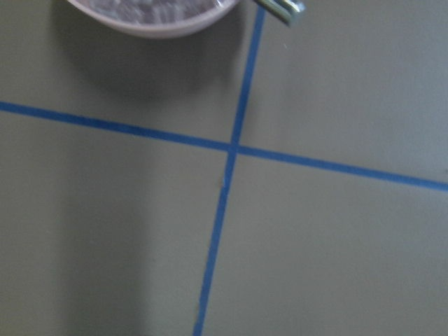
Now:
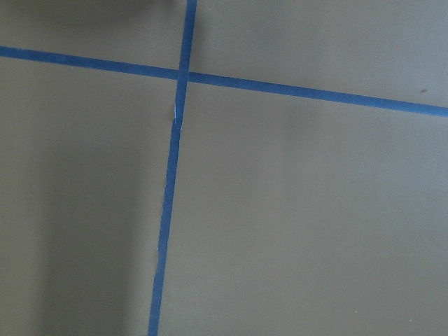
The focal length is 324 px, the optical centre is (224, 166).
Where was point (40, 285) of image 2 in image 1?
[71, 315]
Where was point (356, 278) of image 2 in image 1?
[366, 315]
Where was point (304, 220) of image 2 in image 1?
[320, 260]
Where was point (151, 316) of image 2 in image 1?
out of view
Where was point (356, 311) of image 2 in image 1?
out of view
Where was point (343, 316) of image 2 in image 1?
out of view
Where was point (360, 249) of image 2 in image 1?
[370, 289]
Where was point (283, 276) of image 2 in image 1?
[298, 312]
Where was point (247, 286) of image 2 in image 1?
[264, 321]
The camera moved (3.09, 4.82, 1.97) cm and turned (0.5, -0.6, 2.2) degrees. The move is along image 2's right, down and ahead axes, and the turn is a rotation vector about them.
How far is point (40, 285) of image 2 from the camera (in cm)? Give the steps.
Match in image 1: (71, 315)
Lens distortion: small
Without the rotation = (71, 315) rotated by (-0.5, 0.6, -2.2) degrees = (80, 323)
Parallax in x = 80 - 40 = 40 px
Pixels from centre = 80 - 224 = -144 px
Depth = (focal length * move right - pixels from centre * move ahead) / parallax = (324 * 3.09 - (-144) * 1.97) / 40 = (1001.16 - (-283.68)) / 40 = 1284.84 / 40 = 32.1 cm
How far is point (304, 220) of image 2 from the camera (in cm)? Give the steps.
Match in image 1: (320, 260)
Lens distortion: small
Without the rotation = (320, 260) rotated by (-0.5, 0.6, -2.2) degrees = (328, 260)
Parallax in y = 260 - 220 = 40 px
Pixels from centre = 260 - 166 = 94 px
Depth = (focal length * move down - pixels from centre * move ahead) / parallax = (324 * 4.82 - 94 * 1.97) / 40 = (1561.68 - 185.18) / 40 = 1376.5 / 40 = 34.4 cm
